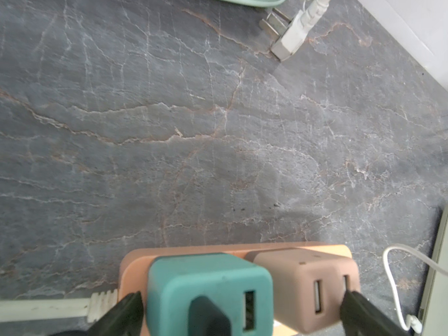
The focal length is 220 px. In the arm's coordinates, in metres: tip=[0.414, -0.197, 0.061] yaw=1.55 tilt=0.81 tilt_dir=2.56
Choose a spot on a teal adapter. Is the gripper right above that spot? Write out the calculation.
Teal adapter: at (178, 285)
Where the gripper would land: (240, 301)
Error right in the image ≈ -0.029 m
Error up in the image ≈ 0.012 m
Image right, in the arm's axes = (cos(yaw), sin(yaw)) = (cos(1.55), sin(1.55)) = (0.021, 1.000)
Image up, in the arm's axes = (-sin(yaw), cos(yaw)) = (-1.000, 0.021)
Move = error right × image right + error up × image up = -0.029 × (0.021, 1.000) + 0.012 × (-1.000, 0.021) = (-0.013, -0.029) m
Goal = tip + move = (0.414, -0.197) + (-0.013, -0.029) = (0.401, -0.226) m
Length of the move = √((-0.013)² + (-0.029)²) = 0.032 m
Lined up (within 0.02 m)? 0.032 ≥ 0.02, so no
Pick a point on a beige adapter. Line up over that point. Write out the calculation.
Beige adapter: at (299, 285)
Where the gripper would land: (240, 301)
Error right in the image ≈ 0.018 m
Error up in the image ≈ 0.008 m
Image right, in the arm's axes = (cos(yaw), sin(yaw)) = (cos(1.55), sin(1.55)) = (0.021, 1.000)
Image up, in the arm's axes = (-sin(yaw), cos(yaw)) = (-1.000, 0.021)
Move = error right × image right + error up × image up = 0.018 × (0.021, 1.000) + 0.008 × (-1.000, 0.021) = (-0.008, 0.018) m
Goal = tip + move = (0.414, -0.197) + (-0.008, 0.018) = (0.406, -0.179) m
Length of the move = √((-0.008)² + 0.018²) = 0.01970 m
Already lined up (within 0.02 m)? 0.01970 < 0.02, so yes
